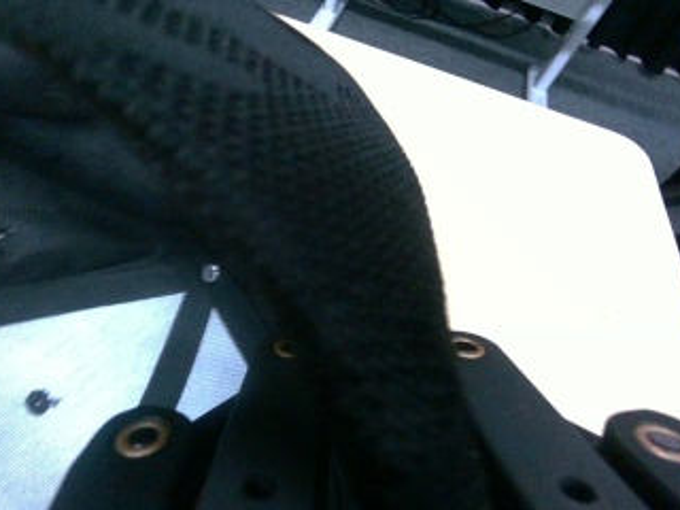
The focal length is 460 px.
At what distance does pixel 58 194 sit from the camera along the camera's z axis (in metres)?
0.200

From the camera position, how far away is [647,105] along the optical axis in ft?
5.662

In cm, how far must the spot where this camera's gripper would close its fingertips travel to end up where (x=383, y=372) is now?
5.2

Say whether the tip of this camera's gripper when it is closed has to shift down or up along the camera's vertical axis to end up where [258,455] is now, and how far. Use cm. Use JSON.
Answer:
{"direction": "down", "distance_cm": 1.8}

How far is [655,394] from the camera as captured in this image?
0.244 metres

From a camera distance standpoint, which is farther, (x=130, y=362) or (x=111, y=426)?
(x=130, y=362)

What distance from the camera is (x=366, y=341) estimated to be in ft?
0.203

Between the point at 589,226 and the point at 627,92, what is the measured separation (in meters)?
1.781

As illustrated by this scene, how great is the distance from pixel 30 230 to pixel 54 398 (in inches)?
2.94

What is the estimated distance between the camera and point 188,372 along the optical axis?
0.613ft

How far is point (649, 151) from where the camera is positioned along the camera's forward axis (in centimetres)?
154.1

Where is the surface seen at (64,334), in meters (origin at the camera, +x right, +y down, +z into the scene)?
(-0.114, 0.033, 0.182)

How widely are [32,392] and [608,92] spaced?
198.3 centimetres

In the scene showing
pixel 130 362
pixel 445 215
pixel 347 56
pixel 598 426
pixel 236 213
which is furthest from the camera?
pixel 347 56

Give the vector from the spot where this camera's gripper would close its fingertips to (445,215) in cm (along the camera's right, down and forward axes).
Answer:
(6.2, -3.2, 16.7)

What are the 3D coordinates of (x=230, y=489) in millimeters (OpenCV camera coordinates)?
(-13, 28, 54)

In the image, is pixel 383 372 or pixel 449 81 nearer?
pixel 383 372

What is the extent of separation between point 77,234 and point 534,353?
0.227 metres

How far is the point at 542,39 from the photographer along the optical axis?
1834 millimetres

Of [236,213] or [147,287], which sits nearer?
[236,213]

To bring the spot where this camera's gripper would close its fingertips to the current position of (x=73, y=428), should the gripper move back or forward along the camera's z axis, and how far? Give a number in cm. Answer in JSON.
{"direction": "forward", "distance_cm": 5.1}

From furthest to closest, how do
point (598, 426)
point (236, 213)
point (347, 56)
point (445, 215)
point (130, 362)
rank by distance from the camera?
point (347, 56) > point (445, 215) > point (598, 426) > point (130, 362) > point (236, 213)

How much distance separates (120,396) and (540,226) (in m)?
0.254

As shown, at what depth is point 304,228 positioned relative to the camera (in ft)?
0.201

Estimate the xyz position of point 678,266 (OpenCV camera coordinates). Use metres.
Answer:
(0.212, 0.007, 0.306)

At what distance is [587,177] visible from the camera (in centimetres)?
33.8

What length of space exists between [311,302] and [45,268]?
0.590 feet
